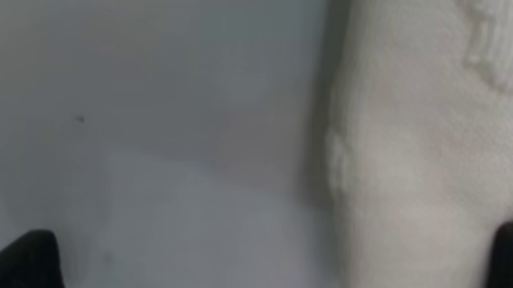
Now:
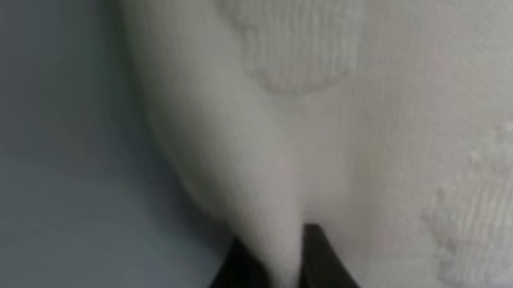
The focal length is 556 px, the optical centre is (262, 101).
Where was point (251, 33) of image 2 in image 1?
[489, 25]
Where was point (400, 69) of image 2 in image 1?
out of view
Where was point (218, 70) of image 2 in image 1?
[445, 59]
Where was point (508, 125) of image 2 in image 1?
out of view
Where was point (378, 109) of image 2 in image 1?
out of view
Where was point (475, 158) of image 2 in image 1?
out of view
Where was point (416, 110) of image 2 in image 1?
out of view
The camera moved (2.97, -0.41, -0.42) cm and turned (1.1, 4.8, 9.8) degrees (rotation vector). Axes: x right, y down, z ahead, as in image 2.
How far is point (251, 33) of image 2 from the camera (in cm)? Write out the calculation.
Match in image 1: (489, 25)
Lens distortion: small
With the camera's turn undone = (489, 25) rotated by (-1.1, -4.8, -9.8) degrees = (421, 5)
Disparity in x = 421 - 251 = 170 px
Pixels from centre = 421 - 262 = 159 px
Depth = (focal length * move right - pixels from centre * move ahead) / disparity = (556 * 2.97 - 159 * (-0.42)) / 170 = (1651.32 - (-66.78)) / 170 = 1718.1 / 170 = 10.1 cm
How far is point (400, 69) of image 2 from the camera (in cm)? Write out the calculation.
Match in image 1: out of view, so can't triangulate
Depth by eye ≈ 10.4 cm
